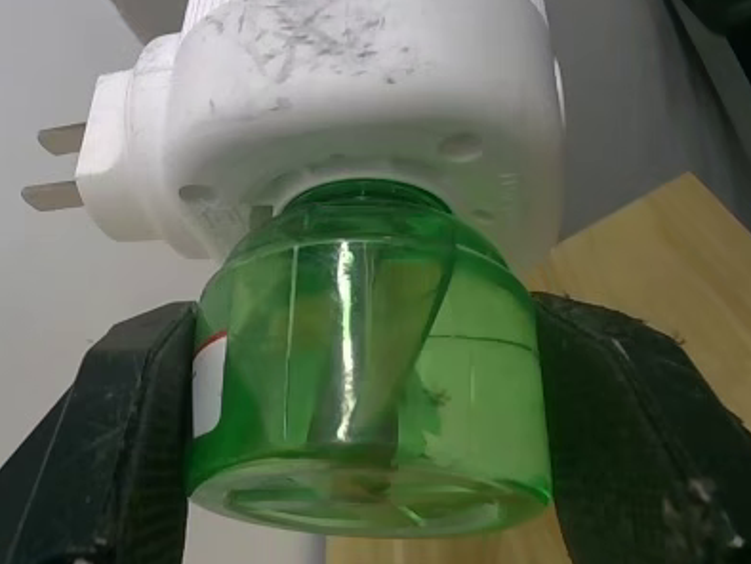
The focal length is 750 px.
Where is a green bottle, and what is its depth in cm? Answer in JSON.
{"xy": [368, 402], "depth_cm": 7.1}
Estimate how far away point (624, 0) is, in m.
0.780
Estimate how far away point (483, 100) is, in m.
0.081
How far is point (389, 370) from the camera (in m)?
0.073
